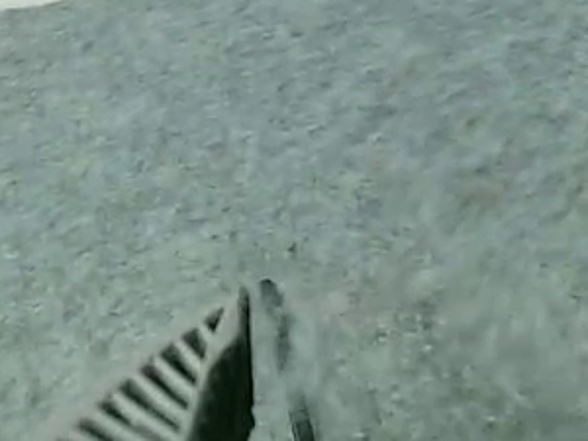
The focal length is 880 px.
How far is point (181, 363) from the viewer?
108 millimetres

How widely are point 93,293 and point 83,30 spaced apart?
0.17m

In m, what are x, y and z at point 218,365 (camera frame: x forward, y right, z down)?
(0.106, -0.009, 0.017)

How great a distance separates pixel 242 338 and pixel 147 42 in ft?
1.06

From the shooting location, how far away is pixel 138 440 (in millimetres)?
95

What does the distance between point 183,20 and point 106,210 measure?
0.394ft

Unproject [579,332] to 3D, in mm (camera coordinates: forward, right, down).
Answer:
(250, 81, 32)

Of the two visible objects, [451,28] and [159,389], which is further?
[451,28]

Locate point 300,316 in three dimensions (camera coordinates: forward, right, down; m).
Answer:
(0.284, 0.002, 0.030)

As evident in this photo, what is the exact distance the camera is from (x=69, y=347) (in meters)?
0.30

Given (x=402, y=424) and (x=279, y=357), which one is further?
(x=279, y=357)

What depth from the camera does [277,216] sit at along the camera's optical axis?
31.6cm

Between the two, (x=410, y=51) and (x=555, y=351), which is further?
(x=410, y=51)

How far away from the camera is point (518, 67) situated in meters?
0.33

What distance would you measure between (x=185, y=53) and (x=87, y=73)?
0.159 feet

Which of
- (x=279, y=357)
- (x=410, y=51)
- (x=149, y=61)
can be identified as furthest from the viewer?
(x=149, y=61)

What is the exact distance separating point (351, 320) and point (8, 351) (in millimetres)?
121

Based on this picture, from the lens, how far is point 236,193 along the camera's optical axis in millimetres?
330

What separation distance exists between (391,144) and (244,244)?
0.214 feet

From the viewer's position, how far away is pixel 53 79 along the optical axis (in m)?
0.42

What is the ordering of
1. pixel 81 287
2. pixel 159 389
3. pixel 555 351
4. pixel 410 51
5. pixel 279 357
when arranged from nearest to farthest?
pixel 159 389 < pixel 555 351 < pixel 279 357 < pixel 81 287 < pixel 410 51

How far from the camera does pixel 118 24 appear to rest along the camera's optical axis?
0.43 m

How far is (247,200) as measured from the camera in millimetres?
326
